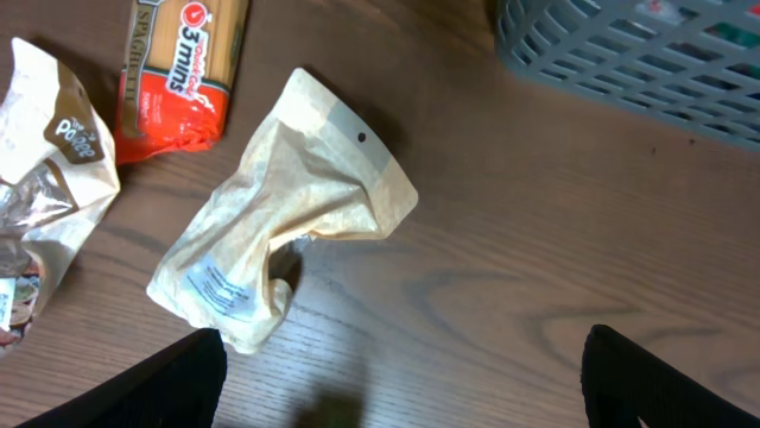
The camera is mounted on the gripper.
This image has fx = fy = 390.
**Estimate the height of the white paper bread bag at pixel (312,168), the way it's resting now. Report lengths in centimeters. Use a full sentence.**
The white paper bread bag at pixel (312,168) rises 6.4 centimeters from the tabletop.

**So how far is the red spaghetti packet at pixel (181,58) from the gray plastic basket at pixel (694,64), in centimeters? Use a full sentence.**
The distance from the red spaghetti packet at pixel (181,58) to the gray plastic basket at pixel (694,64) is 33.7 centimeters.

